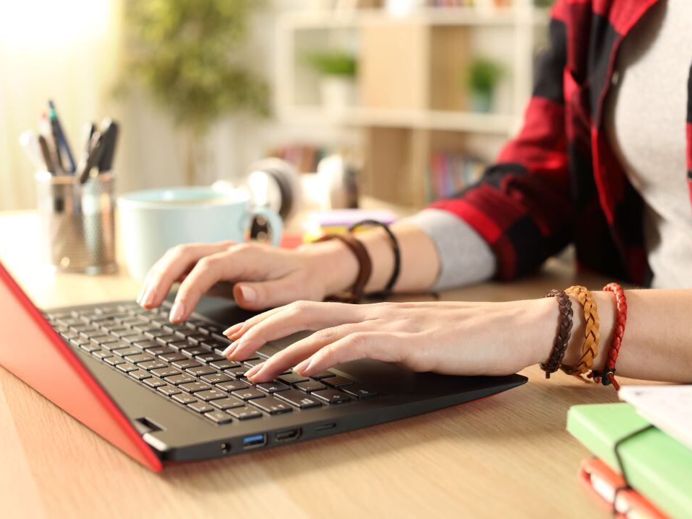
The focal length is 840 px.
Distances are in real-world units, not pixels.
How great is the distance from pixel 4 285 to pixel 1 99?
327 centimetres

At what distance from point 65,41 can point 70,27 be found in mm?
63

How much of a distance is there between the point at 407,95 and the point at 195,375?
116 inches

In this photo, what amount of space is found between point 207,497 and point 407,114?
3091 millimetres

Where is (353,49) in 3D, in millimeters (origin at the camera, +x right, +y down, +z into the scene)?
(36, -989, 3940)

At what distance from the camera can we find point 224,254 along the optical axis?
79cm

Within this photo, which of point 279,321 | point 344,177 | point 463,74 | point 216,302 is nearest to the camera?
point 279,321

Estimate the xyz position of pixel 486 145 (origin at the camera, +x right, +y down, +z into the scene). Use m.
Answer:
(0.59, -0.48, 3.54)

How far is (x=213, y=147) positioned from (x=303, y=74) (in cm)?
64

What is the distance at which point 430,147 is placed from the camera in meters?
3.45

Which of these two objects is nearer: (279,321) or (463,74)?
(279,321)

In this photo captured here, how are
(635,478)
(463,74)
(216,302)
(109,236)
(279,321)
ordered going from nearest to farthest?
1. (635,478)
2. (279,321)
3. (216,302)
4. (109,236)
5. (463,74)

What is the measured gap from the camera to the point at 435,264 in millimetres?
942

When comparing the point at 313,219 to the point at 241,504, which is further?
the point at 313,219

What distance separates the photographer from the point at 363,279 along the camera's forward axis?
0.88m

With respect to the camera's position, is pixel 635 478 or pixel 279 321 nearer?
pixel 635 478

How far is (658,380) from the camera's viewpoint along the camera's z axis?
0.63m

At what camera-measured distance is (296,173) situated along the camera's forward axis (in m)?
1.33

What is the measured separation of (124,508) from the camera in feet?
1.43

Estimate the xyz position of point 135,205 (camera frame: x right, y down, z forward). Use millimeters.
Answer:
(-238, -62, 948)

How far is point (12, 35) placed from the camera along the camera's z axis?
3.41m

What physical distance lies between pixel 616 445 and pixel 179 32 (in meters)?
3.51

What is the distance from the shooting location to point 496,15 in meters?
3.03
